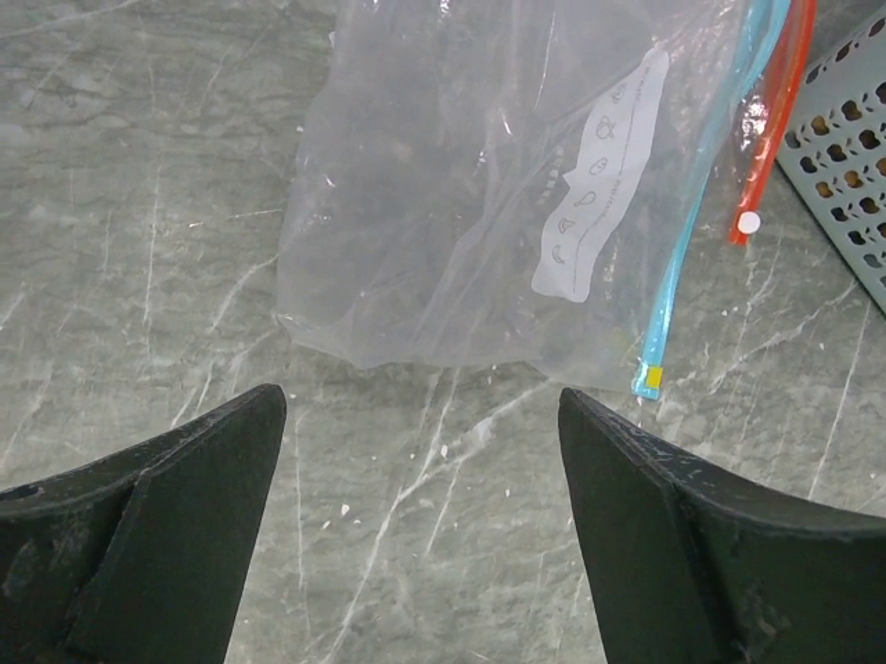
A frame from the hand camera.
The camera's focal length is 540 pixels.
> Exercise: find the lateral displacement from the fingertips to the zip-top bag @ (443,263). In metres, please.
left 0.002
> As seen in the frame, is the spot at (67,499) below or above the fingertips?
below
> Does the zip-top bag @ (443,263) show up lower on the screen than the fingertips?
no
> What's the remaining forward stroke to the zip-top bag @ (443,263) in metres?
0.174
